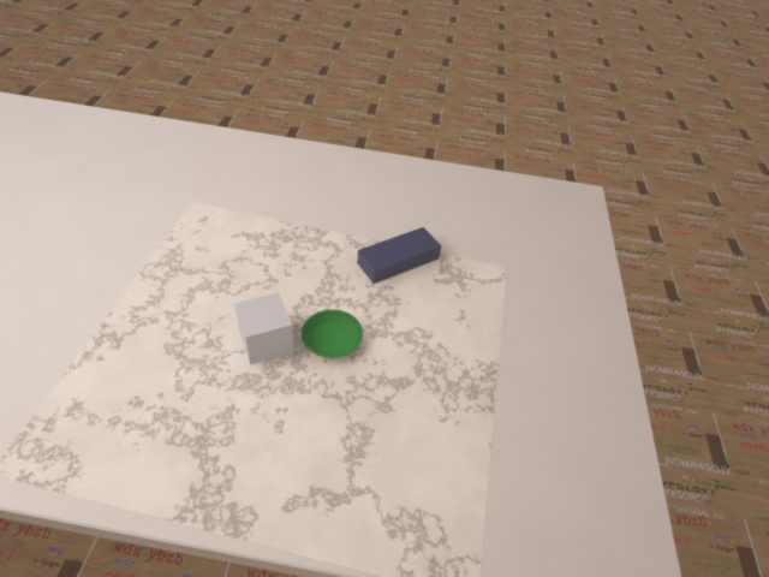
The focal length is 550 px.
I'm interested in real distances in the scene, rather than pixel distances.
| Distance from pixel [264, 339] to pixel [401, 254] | 23.2 centimetres |
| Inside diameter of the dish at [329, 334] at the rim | 6.7 centimetres |
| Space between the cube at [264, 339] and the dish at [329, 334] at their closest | 1.2 centimetres |
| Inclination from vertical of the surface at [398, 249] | 90° |
